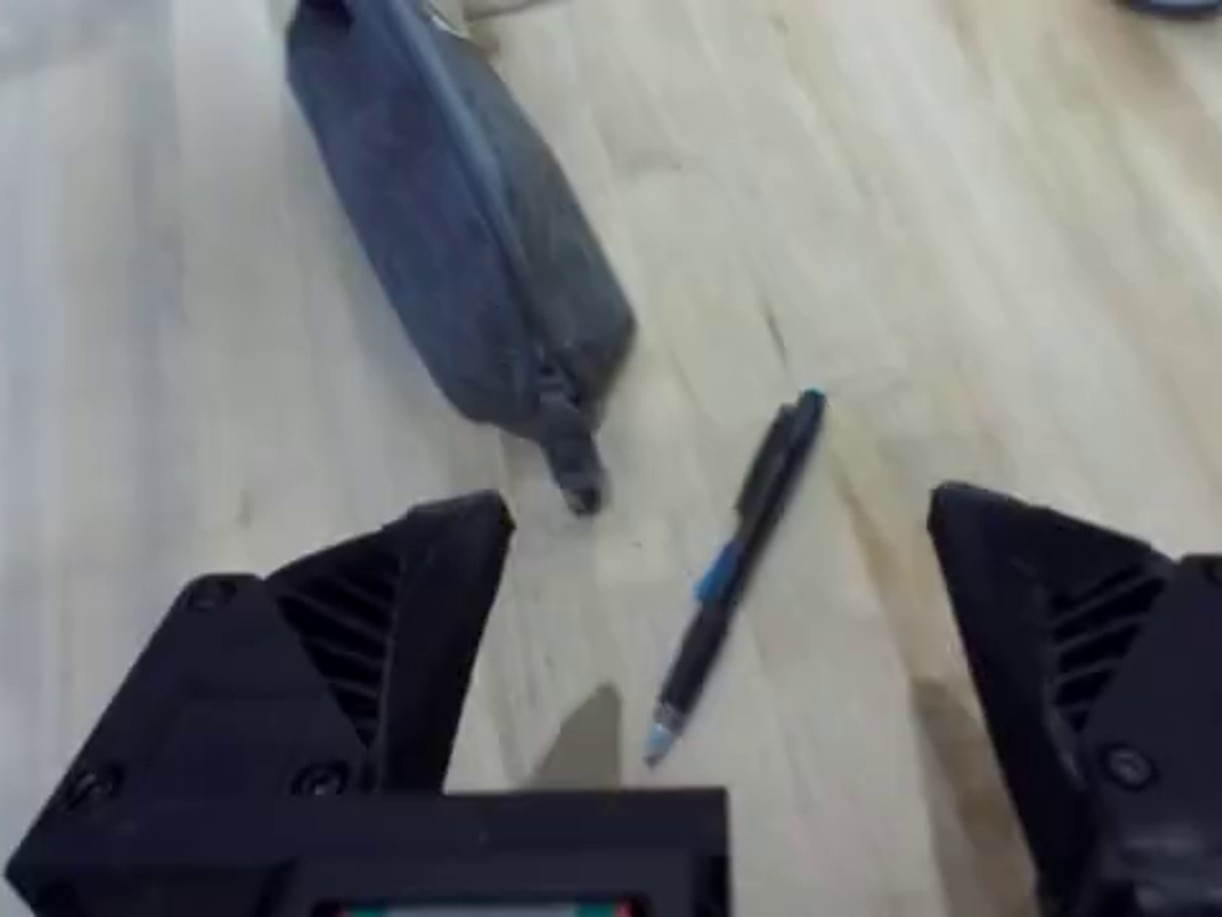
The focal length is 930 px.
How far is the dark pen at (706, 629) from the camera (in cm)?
33.3
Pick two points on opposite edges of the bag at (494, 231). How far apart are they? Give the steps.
Actual size ≈ 7.8 cm
Edges: (385, 288), (570, 192)
Size in the image = √((570 − 385)² + (288 − 192)²) = 208 px
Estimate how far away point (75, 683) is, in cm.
31.5
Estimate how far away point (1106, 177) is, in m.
0.410
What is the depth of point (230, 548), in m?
0.336
